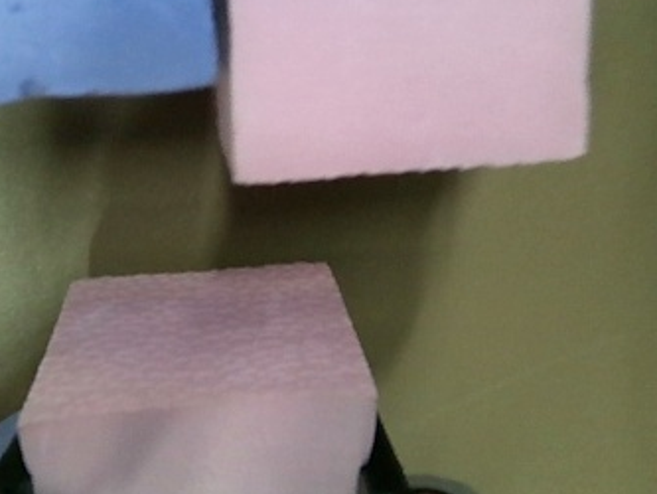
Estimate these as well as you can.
(1) Compare the depth of the small block at <204, 447> and the surface at <229, 216>; which is closer to the camera? Return JSON.
Solution: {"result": "small block at <204, 447>"}
(2) Which is further off, the surface at <32, 206> or the surface at <419, 321>? Return JSON.
Solution: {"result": "surface at <419, 321>"}
(3) How much farther from the camera is the surface at <373, 295> than the surface at <334, 368> (mm)? Return JSON.
Solution: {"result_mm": 63}
